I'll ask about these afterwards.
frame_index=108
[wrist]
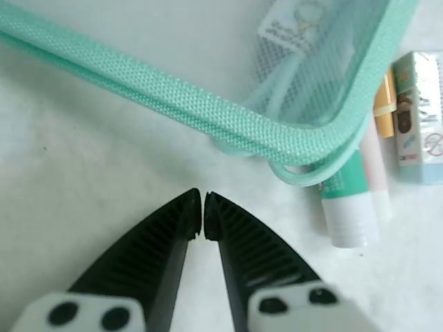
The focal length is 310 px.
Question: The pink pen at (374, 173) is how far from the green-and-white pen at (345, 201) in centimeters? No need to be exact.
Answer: Approximately 2 centimetres

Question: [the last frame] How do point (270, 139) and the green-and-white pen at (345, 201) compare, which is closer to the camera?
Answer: Point (270, 139)

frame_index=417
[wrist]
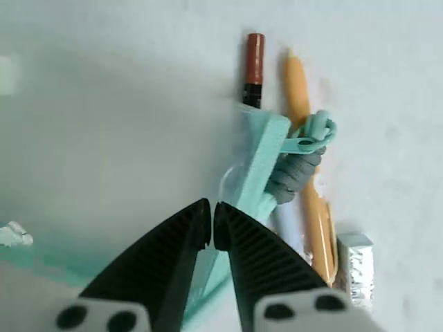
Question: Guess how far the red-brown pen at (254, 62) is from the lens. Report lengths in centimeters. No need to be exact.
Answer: Approximately 17 centimetres

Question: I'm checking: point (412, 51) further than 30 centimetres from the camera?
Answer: No

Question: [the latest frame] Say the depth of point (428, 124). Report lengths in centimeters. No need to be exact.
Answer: Approximately 18 centimetres

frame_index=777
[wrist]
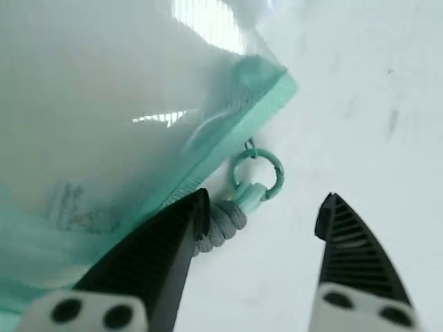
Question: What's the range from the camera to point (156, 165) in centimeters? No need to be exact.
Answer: Approximately 13 centimetres

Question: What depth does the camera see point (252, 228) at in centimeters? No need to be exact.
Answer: Approximately 15 centimetres

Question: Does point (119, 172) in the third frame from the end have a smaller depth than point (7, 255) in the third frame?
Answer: No

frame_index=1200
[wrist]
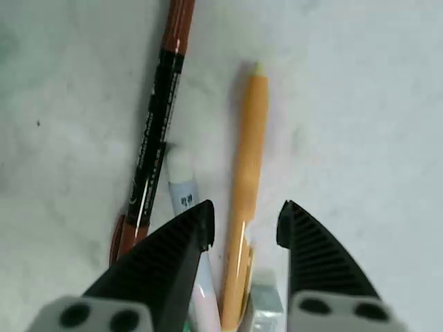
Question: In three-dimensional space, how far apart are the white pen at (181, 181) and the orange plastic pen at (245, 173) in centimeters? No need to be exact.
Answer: Approximately 3 centimetres

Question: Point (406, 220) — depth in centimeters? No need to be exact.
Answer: Approximately 17 centimetres

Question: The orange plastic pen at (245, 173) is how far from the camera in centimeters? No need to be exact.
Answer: Approximately 14 centimetres

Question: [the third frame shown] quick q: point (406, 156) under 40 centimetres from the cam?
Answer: Yes

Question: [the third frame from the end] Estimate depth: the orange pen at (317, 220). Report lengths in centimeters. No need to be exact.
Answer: Approximately 18 centimetres

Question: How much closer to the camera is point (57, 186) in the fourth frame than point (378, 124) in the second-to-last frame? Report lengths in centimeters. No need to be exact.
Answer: 2 centimetres

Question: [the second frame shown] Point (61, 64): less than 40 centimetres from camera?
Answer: Yes

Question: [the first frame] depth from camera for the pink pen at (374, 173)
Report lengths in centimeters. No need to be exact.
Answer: Approximately 15 centimetres

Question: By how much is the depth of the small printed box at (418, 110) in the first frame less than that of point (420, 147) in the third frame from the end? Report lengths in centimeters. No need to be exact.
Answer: 4 centimetres

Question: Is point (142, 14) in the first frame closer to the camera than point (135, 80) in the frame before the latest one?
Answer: No

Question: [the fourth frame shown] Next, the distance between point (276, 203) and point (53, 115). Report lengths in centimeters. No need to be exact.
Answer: Approximately 11 centimetres

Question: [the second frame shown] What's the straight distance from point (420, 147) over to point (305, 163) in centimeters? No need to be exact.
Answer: Approximately 7 centimetres

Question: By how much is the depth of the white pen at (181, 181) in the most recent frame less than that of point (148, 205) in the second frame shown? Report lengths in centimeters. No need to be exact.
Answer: 4 centimetres

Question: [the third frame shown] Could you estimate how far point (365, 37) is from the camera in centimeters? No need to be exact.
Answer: Approximately 15 centimetres

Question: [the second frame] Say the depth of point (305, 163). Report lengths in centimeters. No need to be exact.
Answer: Approximately 17 centimetres

